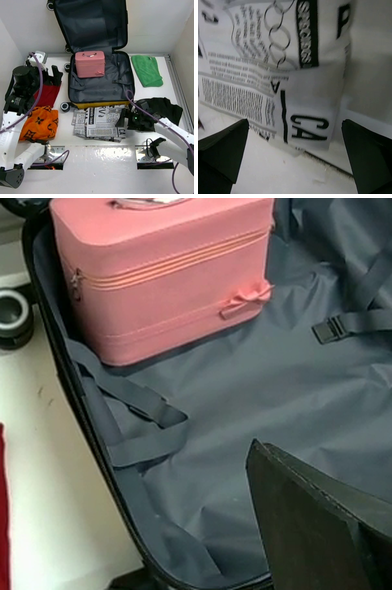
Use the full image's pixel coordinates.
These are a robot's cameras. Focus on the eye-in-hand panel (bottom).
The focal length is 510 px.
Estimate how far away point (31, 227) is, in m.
0.502
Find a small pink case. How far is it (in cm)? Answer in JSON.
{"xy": [162, 253], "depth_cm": 44.4}
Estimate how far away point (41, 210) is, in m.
0.506
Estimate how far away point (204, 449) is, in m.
0.498
